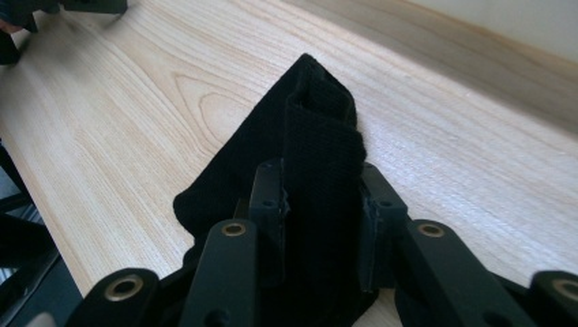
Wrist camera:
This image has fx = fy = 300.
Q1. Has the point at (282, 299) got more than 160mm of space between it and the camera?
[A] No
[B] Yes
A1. [A]

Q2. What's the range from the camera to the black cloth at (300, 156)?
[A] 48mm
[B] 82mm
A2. [B]

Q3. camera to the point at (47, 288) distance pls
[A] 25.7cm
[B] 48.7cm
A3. [A]

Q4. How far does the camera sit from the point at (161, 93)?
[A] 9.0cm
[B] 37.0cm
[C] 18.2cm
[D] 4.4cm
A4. [C]

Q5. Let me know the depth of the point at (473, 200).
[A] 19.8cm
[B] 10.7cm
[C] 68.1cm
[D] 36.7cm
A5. [B]

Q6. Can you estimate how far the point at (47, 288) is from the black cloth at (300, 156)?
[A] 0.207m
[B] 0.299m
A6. [B]

